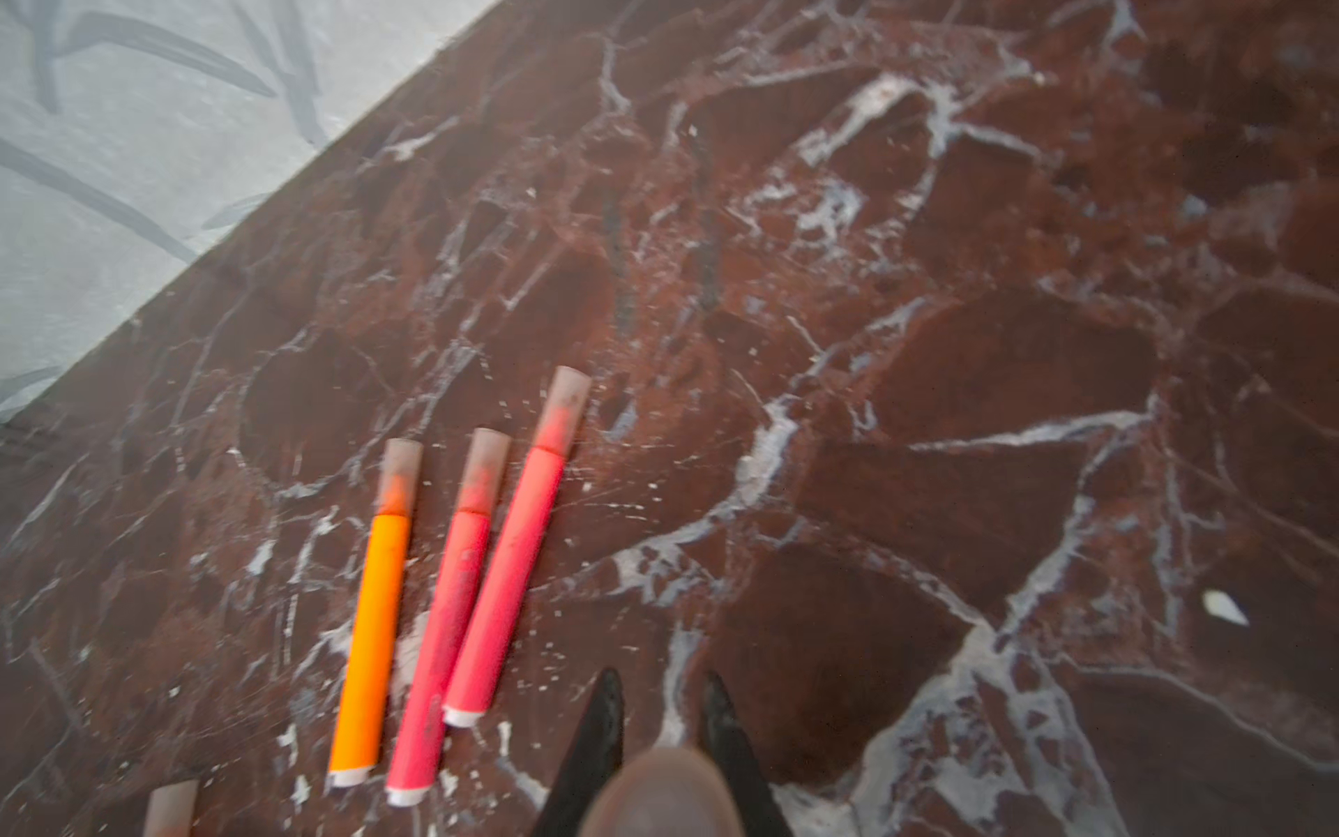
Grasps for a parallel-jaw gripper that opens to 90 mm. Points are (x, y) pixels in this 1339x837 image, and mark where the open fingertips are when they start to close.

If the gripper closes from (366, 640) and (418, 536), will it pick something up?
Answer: No

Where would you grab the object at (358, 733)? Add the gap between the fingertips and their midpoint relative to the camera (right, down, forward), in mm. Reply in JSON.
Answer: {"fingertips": [[356, 597], [430, 578]], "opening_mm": 46, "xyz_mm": [-119, 71, 216]}

